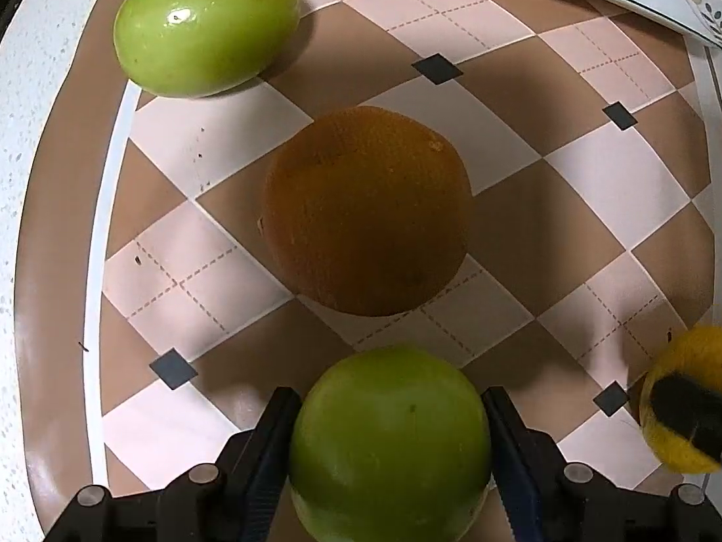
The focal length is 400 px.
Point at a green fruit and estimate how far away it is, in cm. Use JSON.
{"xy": [390, 452], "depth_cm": 7.9}
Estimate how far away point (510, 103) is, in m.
0.14
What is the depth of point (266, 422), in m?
0.09
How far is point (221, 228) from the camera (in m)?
0.13
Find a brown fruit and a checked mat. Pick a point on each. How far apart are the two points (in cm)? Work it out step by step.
Brown fruit: pixel (365, 210), depth: about 8.7 cm
Checked mat: pixel (523, 151), depth: about 13.8 cm
Offset in the image plane: about 6.5 cm
Depth offset = 13.8 - 8.7 = 5.1 cm
Straight-line distance = sqrt(offset in the image plane^2 + depth offset^2) = sqrt(6.5^2 + 5.1^2) = 8.3 cm
